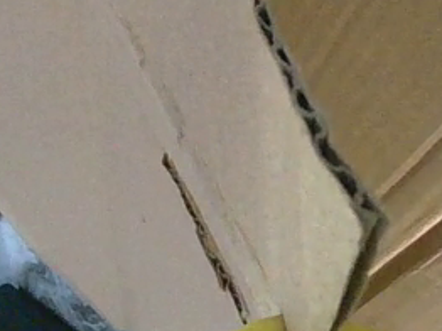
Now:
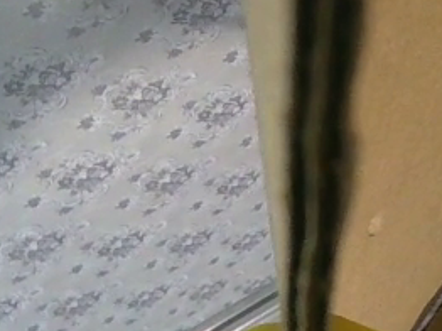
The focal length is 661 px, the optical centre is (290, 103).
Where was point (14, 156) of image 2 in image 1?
out of view
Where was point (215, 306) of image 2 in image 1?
out of view
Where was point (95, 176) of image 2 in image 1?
out of view
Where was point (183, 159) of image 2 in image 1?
out of view
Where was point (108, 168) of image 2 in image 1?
out of view
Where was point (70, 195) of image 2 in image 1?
out of view
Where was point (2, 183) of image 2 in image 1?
out of view
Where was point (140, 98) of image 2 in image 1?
out of view
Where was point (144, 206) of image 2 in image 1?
out of view
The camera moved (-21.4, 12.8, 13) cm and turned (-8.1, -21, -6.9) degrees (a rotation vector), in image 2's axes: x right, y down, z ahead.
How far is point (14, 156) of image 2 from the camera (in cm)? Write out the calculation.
Match in image 1: out of view, so can't triangulate
Depth by eye ≈ 50.2 cm
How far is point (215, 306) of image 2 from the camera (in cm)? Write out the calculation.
Match in image 1: out of view, so can't triangulate
Depth by eye ≈ 82.7 cm
